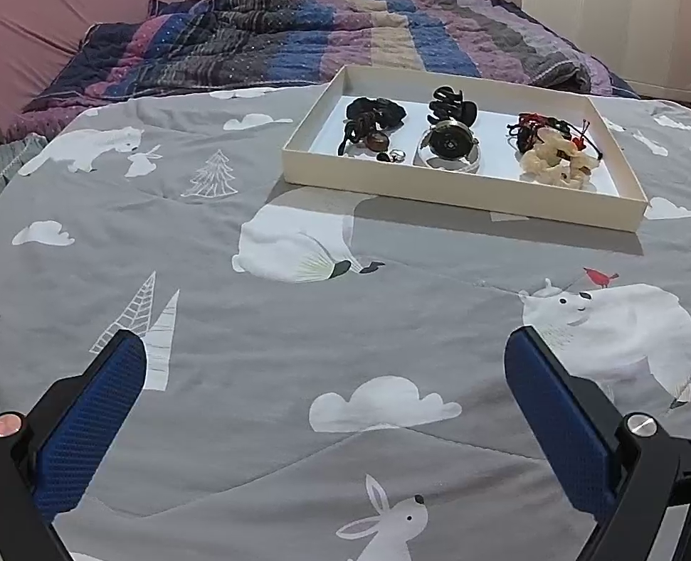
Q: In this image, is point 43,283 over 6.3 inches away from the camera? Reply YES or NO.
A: YES
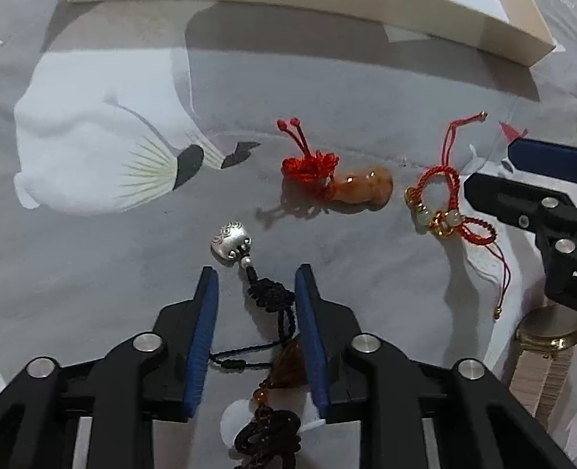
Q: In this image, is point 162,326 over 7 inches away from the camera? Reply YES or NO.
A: NO
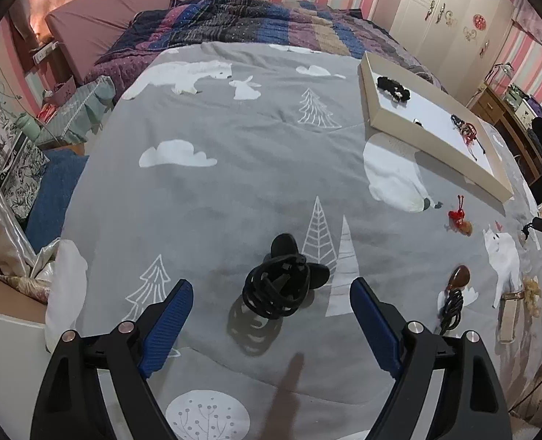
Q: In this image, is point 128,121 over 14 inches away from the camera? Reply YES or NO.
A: NO
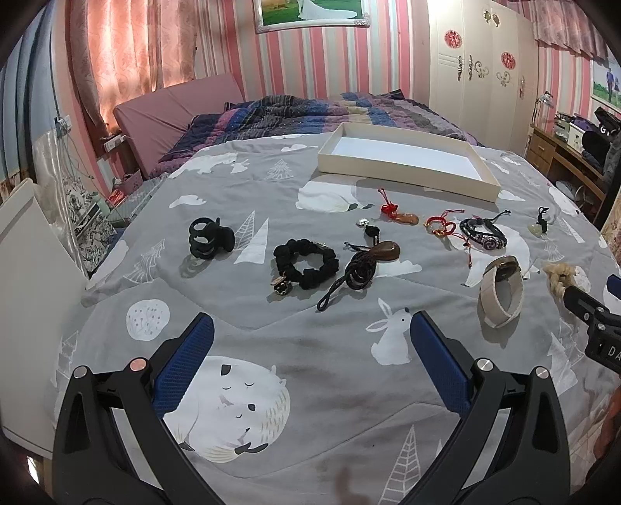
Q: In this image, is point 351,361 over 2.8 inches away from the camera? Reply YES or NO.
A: YES
